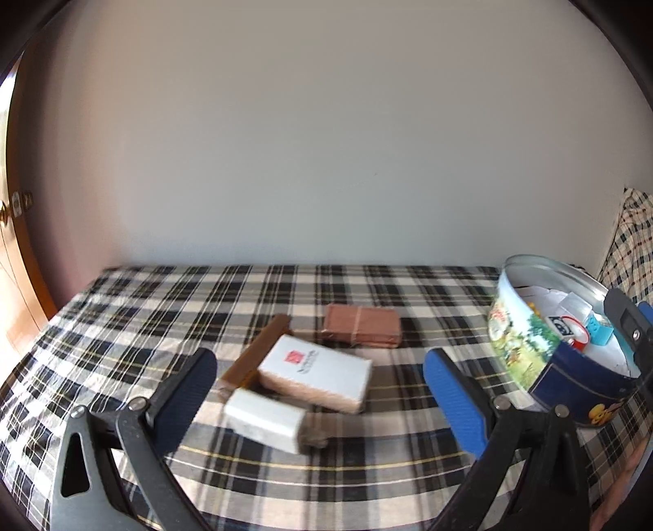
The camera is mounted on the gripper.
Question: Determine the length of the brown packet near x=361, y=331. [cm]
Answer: 7.4 cm

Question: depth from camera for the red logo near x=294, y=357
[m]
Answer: 0.178 m

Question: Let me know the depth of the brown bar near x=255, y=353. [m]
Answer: 0.182 m

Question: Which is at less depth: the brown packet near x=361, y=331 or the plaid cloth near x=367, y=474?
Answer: The plaid cloth

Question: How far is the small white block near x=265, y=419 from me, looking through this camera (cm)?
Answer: 12.3 cm

